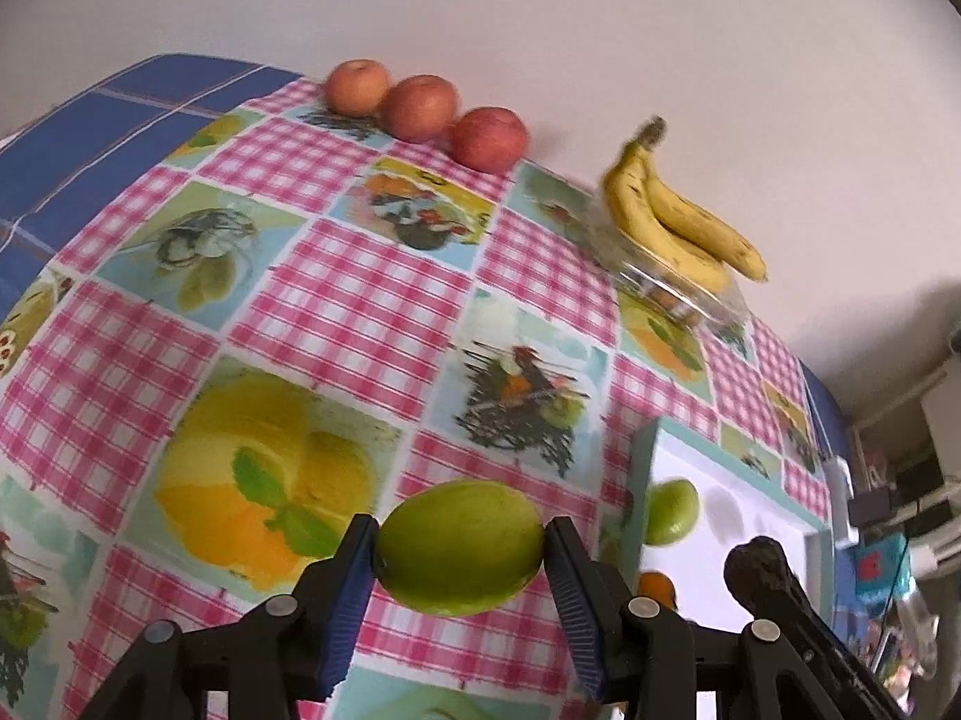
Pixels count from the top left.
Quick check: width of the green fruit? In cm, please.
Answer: 4.2 cm
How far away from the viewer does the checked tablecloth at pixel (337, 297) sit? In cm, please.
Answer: 25.0 cm
